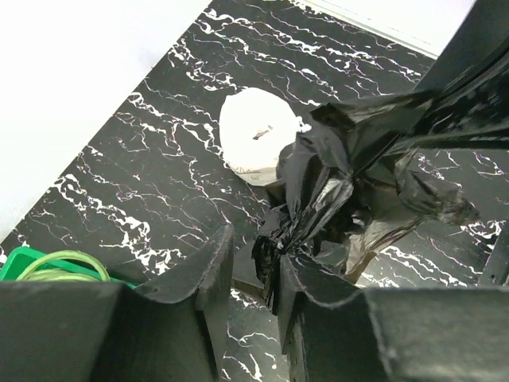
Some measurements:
lateral move to align with the white roll: Right: 0.5cm.
the white roll along-axis distance ahead of gripper: 31.0cm.
